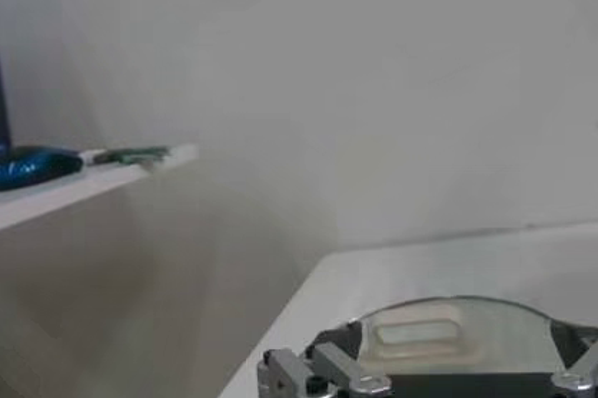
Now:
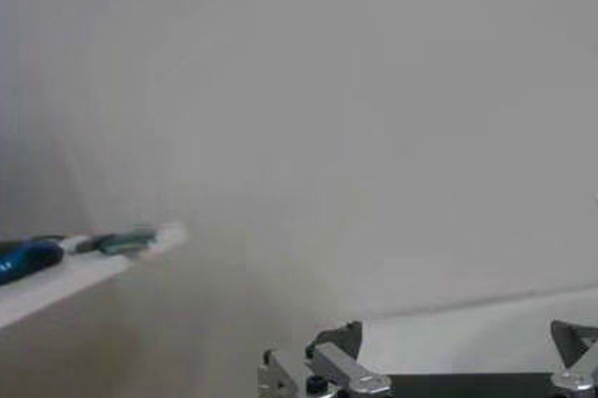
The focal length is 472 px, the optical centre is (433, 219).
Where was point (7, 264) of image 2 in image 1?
[32, 166]
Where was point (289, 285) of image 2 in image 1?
[296, 210]
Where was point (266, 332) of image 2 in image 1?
[271, 260]
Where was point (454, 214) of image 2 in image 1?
[458, 145]
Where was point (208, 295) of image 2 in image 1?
[217, 217]
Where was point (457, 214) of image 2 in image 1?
[461, 145]
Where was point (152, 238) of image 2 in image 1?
[166, 151]
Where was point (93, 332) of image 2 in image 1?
[108, 249]
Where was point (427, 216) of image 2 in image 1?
[431, 147]
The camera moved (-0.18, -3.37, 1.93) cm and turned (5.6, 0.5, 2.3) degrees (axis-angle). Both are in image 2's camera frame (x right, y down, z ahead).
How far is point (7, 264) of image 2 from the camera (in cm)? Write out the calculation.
Match in image 1: (32, 166)
Lens distortion: too large to triangulate
Estimated depth ~ 44.2 cm
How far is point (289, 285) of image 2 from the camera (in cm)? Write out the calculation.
Match in image 1: (296, 210)
Lens distortion: small
With the camera's turn undone = (296, 210) rotated by (-5.6, -0.5, -2.3) degrees = (292, 262)
Shift in y = 262 - 285 = -23 px
Pixels from centre = 262 - 219 = 43 px
Depth = (focal length * move down - pixels from centre * move ahead) / shift = (472 * (-3.37) - 43 * 1.93) / (-23) = (-1590.64 - 82.99) / (-23) = -1673.63 / (-23) = 72.8 cm
